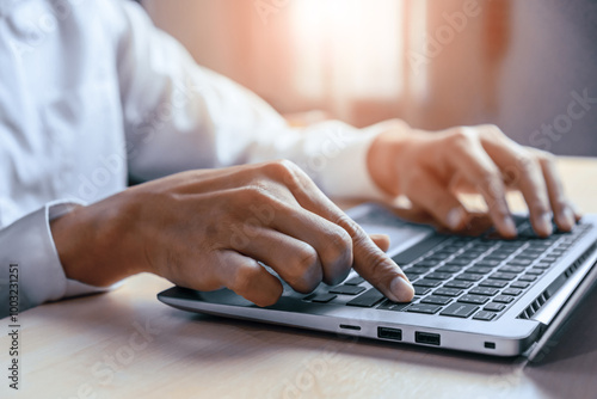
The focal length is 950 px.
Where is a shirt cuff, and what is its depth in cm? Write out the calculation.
Pixel: (350, 164)
Edges: (346, 124), (352, 197)
Size in pixels = sqrt((352 - 346)^2 + (197 - 124)^2) = 73 px
True size ≈ 8.1 cm
Depth = focal length * true size / size in pixels = 950 * 8.1 / 73 = 105.4 cm
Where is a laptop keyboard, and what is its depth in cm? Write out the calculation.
Pixel: (465, 275)
Edges: (305, 299), (589, 227)
Size in pixels = sqrt((589 - 305)^2 + (299 - 227)^2) = 293 px
True size ≈ 19.3 cm
Depth = focal length * true size / size in pixels = 950 * 19.3 / 293 = 62.6 cm
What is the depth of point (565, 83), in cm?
87.3
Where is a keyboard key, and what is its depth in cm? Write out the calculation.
Pixel: (423, 308)
Edges: (406, 308), (439, 308)
Size in pixels = 439 - 406 = 33 px
True size ≈ 2.0 cm
Depth = focal length * true size / size in pixels = 950 * 2.0 / 33 = 57.6 cm
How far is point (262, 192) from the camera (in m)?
0.615
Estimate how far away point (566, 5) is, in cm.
80.5
